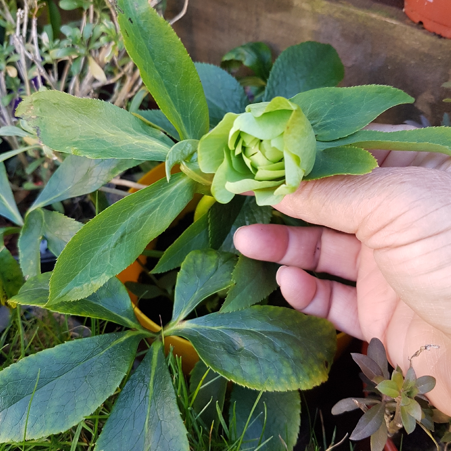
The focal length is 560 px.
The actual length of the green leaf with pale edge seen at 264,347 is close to 0.08 m.
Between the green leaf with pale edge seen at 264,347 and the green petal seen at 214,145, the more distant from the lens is the green leaf with pale edge.
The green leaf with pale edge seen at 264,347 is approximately 0.04 m in width.
